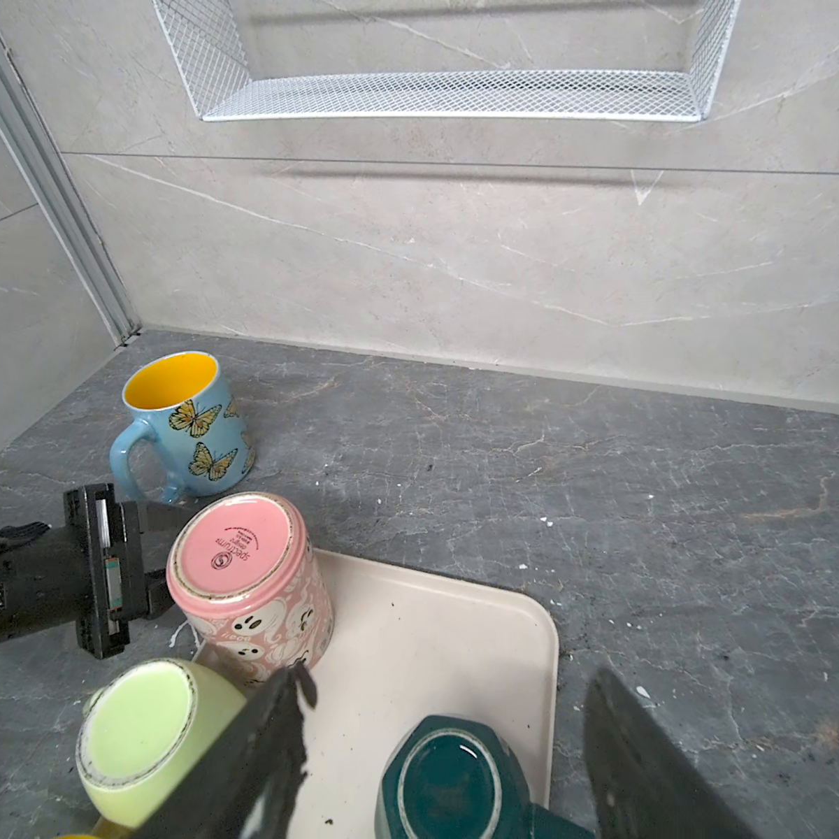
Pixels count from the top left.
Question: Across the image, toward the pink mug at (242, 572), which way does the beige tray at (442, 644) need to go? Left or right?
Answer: left

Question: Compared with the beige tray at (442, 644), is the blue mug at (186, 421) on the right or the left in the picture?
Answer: left

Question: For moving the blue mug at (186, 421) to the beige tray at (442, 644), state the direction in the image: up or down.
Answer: down

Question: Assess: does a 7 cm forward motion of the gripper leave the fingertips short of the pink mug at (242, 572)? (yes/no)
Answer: yes

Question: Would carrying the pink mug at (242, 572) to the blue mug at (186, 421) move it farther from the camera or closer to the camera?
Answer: farther

